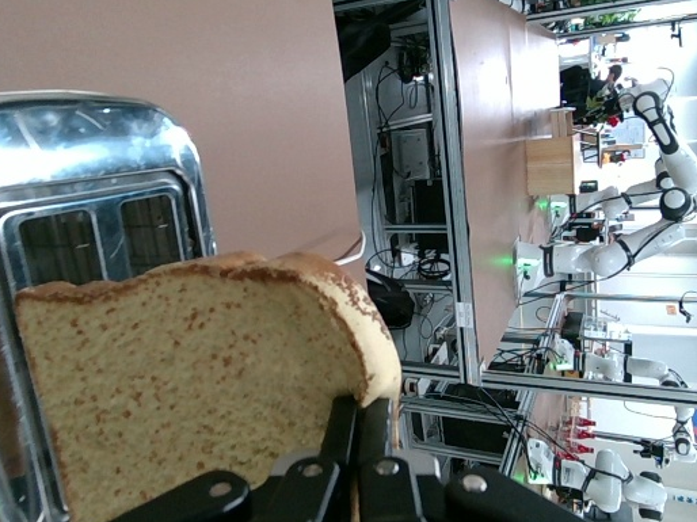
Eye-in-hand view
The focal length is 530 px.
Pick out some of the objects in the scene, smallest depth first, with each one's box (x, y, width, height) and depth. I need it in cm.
1. wooden box: [526, 134, 57, 63], 230.0 cm
2. wooden box: [549, 107, 25, 30], 250.4 cm

